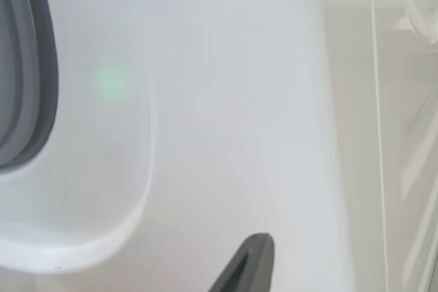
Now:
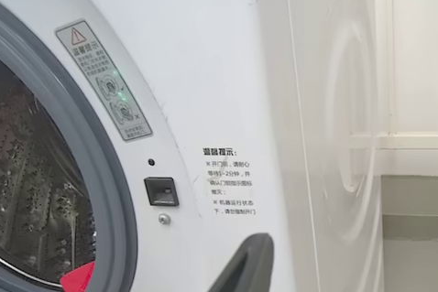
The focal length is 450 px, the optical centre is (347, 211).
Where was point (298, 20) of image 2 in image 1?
out of view
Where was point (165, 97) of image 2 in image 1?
out of view
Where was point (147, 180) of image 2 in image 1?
out of view
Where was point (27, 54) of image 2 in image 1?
out of view
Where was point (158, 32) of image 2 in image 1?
out of view
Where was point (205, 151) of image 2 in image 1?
out of view
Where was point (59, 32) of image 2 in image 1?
out of view
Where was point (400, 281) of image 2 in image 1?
out of view
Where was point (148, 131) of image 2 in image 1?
out of view
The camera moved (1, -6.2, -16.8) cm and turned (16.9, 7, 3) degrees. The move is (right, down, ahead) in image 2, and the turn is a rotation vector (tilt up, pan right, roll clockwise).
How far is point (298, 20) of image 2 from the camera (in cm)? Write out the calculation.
In image 1: out of view, so can't triangulate
Depth ≈ 30.4 cm
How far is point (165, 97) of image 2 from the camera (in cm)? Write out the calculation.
In image 1: out of view, so can't triangulate
Depth ≈ 27.5 cm
